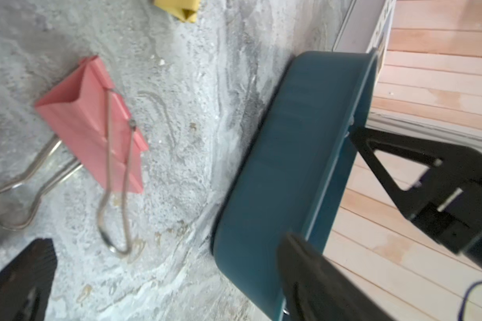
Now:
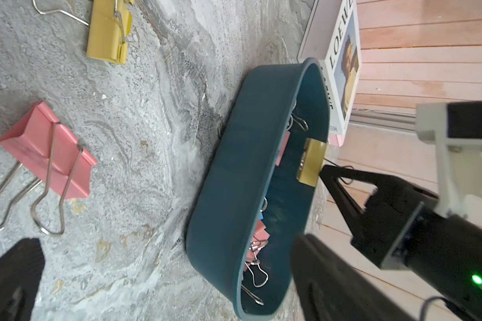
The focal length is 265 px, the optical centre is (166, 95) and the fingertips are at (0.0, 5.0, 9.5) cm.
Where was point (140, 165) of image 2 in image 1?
[186, 152]
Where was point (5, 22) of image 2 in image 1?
out of view
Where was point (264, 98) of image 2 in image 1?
[319, 87]
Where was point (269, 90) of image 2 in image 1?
[327, 79]
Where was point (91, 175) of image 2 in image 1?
[140, 162]
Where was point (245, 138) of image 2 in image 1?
[292, 130]
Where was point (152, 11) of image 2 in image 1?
out of view
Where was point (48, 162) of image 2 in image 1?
[106, 144]
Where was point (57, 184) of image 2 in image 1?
[101, 170]
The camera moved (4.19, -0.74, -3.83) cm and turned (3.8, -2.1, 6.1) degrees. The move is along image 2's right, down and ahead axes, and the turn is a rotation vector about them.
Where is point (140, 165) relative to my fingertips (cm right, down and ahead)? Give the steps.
In image 1: (186, 152)
Lens distortion: small
With the camera's turn undone = (186, 152) rotated by (-3.8, 2.1, -6.1) degrees = (203, 168)
Parallax in x = 203 - 140 = 63 px
Pixels from centre = 203 - 166 = 37 px
Depth = (focal length * move right - pixels from centre * move ahead) / parallax = (265 * 4.19 - 37 * (-3.83)) / 63 = (1110.35 - (-141.71)) / 63 = 1252.06 / 63 = 19.9 cm
Right of the camera ~ -1.9 cm
Down from the camera ~ 4.9 cm
Offset = (right, down, depth) - fingertips = (-1.9, 4.9, 19.9) - (0.0, 5.0, 9.5) = (-1.9, -0.1, 10.4) cm
Between the fingers? no
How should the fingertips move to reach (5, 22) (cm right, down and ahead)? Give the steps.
In image 1: out of view, so can't triangulate
Estimated depth ~ 12.7 cm
Right of the camera ~ -7.7 cm
Down from the camera ~ -3.3 cm
Offset = (right, down, depth) - fingertips = (-7.7, -3.3, 12.7) - (0.0, 5.0, 9.5) = (-7.7, -8.3, 3.2) cm
Between the fingers? no
